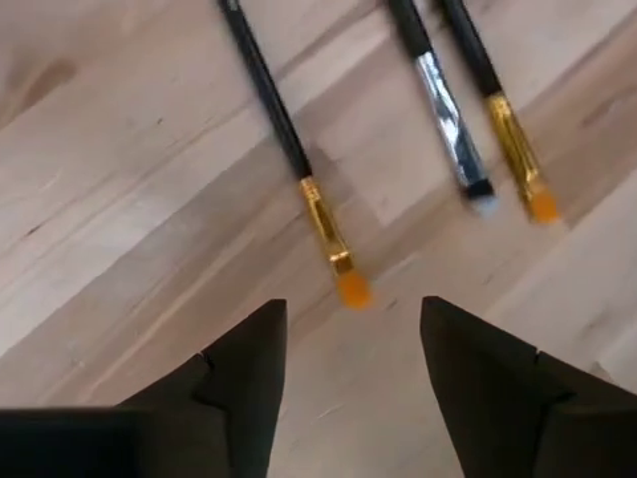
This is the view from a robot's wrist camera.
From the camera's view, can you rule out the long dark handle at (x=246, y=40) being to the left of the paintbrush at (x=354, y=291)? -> no
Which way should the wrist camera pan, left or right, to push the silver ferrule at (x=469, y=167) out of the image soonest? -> left
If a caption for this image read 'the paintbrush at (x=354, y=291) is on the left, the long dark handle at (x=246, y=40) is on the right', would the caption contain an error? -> yes
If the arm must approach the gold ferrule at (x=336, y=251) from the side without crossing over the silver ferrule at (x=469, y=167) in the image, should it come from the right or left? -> left
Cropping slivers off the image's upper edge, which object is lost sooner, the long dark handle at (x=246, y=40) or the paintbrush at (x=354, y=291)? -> the long dark handle
